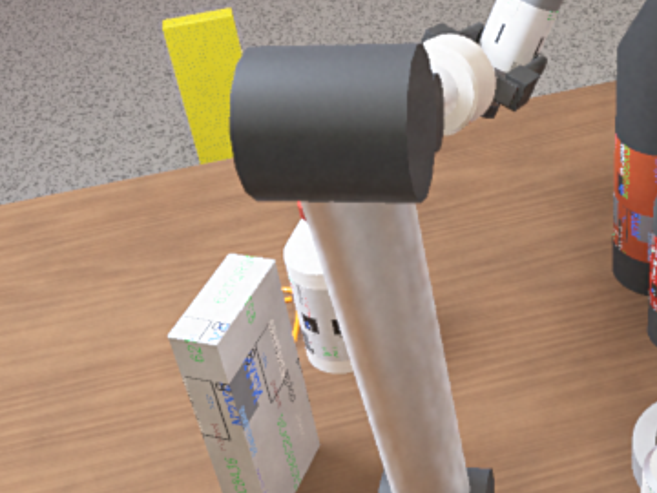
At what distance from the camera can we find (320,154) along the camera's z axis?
0.339 meters

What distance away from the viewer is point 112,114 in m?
2.815

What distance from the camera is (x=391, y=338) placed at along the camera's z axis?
42.4 centimetres

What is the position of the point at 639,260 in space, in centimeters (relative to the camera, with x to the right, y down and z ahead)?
(28.4, 1.2, 88.2)

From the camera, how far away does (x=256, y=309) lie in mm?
689

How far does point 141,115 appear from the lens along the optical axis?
278.1cm

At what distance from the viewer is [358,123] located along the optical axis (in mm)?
332

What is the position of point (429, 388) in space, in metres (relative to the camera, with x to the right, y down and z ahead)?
(0.047, 0.066, 0.460)

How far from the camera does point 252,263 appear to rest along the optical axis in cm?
70.6

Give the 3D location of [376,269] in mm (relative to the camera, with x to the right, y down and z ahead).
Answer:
(19, 9, 390)

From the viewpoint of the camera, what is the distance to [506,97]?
82.6 cm

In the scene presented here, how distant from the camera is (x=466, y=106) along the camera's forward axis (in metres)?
0.764
